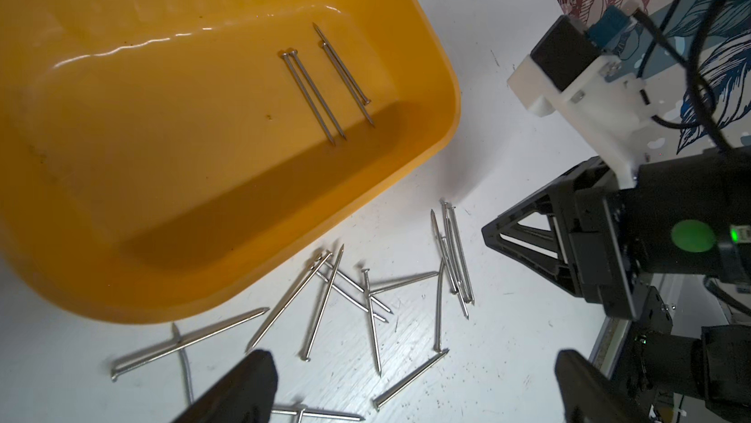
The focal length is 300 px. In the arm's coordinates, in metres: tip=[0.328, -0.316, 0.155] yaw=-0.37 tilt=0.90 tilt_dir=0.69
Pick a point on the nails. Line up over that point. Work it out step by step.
Nails: at (324, 300)
Going straight down, the gripper lands at: (313, 322)
Gap right in the picture ≈ 0.007 m
Gap up in the picture ≈ 0.013 m
Picture right, in the arm's axes = (cos(yaw), sin(yaw)) = (cos(-0.37), sin(-0.37)) = (0.932, -0.362)
Picture up, in the arm's axes = (-sin(yaw), cos(yaw)) = (0.362, 0.932)
Move = gap right × picture right + gap up × picture up = 0.007 × (0.932, -0.362) + 0.013 × (0.362, 0.932) = (0.011, 0.010) m
New position = tip + move = (0.328, -0.316) + (0.011, 0.010) = (0.339, -0.306) m
Length of the move = √(0.011² + 0.010²) = 0.015 m
Lined up before the move (within 0.02 m)? 0.015 < 0.02, so yes
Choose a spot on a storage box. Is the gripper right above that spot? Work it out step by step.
Storage box: at (131, 169)
Going straight down, the gripper lands at: (313, 322)
Gap right in the picture ≈ -0.109 m
Gap up in the picture ≈ 0.082 m
Picture right, in the arm's axes = (cos(yaw), sin(yaw)) = (cos(-0.37), sin(-0.37)) = (0.932, -0.362)
Picture up, in the arm's axes = (-sin(yaw), cos(yaw)) = (0.362, 0.932)
Move = gap right × picture right + gap up × picture up = -0.109 × (0.932, -0.362) + 0.082 × (0.362, 0.932) = (-0.072, 0.116) m
New position = tip + move = (0.328, -0.316) + (-0.072, 0.116) = (0.256, -0.200) m
Length of the move = √((-0.072)² + 0.116²) = 0.137 m
Lined up (within 0.02 m)? 0.137 ≥ 0.02, so no
